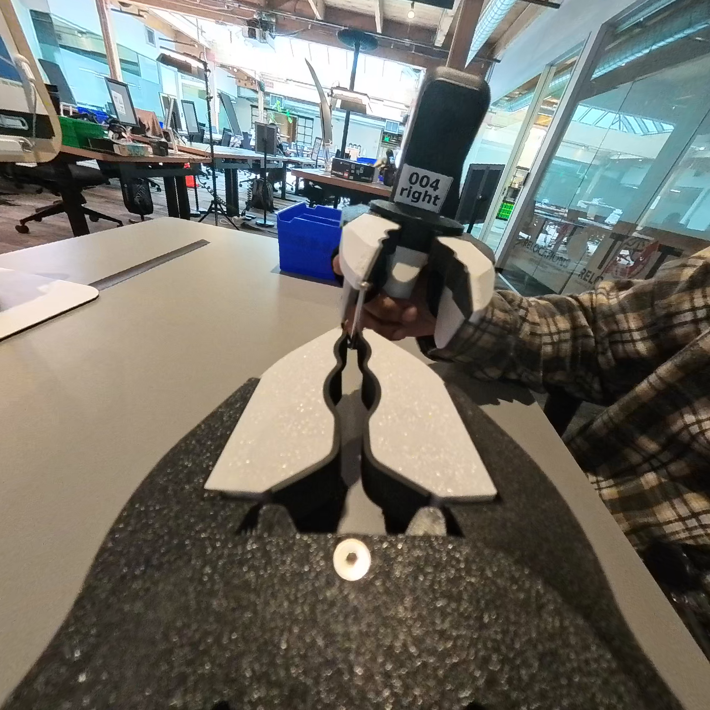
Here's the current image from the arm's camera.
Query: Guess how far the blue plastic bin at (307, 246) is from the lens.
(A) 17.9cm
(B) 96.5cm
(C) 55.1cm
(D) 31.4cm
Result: (C)
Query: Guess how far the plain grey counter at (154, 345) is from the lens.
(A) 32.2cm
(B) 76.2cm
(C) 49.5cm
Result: (A)
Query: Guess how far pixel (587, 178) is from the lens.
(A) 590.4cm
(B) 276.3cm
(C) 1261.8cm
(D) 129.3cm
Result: (B)
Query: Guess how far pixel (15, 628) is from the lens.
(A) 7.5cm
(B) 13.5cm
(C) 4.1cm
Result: (B)
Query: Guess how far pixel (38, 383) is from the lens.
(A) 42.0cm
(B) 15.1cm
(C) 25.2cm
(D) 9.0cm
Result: (C)
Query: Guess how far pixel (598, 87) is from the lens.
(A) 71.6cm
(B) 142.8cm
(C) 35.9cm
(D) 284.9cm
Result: (D)
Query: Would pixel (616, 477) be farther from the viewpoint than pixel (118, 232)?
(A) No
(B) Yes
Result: (A)
